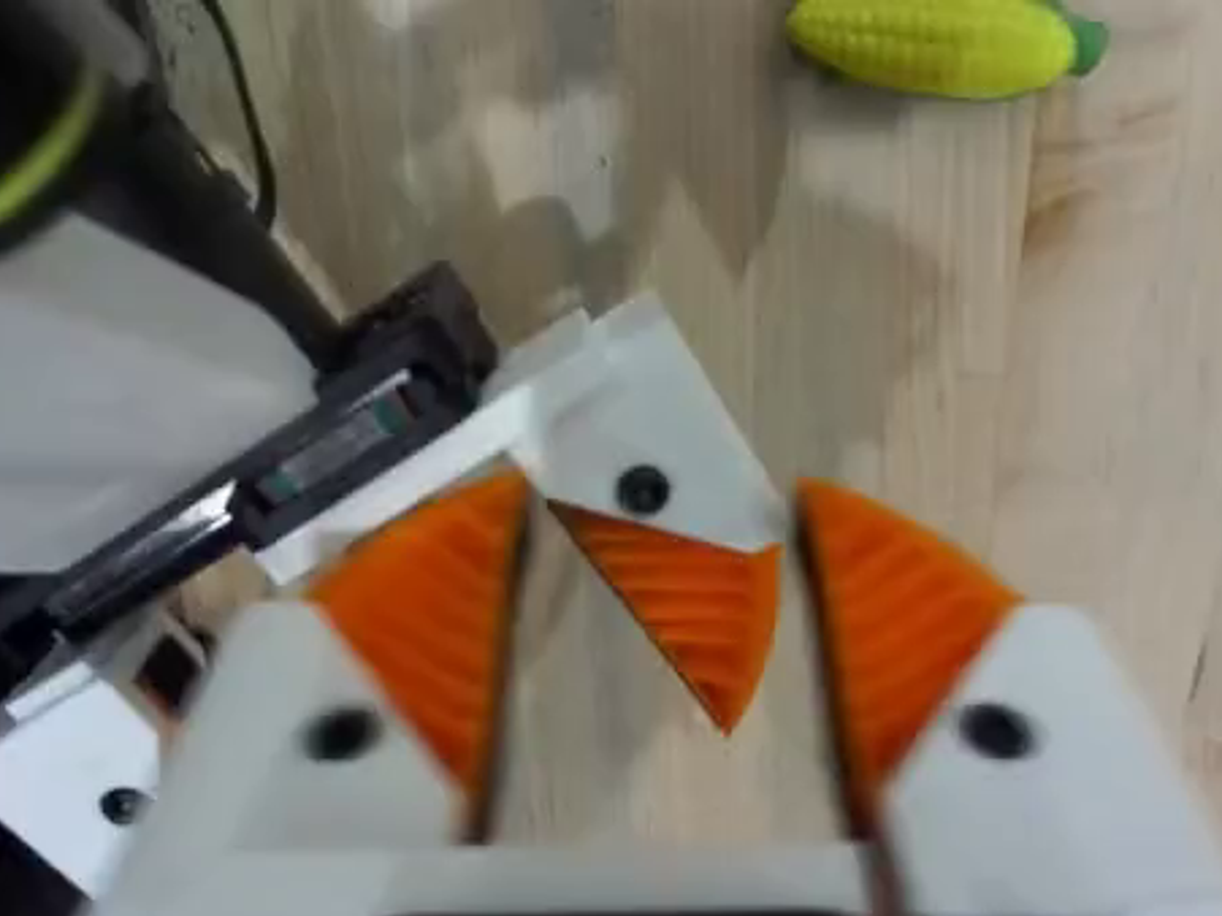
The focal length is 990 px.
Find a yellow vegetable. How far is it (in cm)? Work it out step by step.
Location: (968, 50)
Endpoints: (803, 48), (1101, 48)
Size in pixels = 1101 - 803 = 298 px
Actual size ~ 8.9 cm
Depth = focal length * actual size / size in pixels = 990 * 8.9 / 298 = 29.6 cm
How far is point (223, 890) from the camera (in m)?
0.10
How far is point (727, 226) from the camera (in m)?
0.35
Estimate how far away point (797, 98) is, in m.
0.33
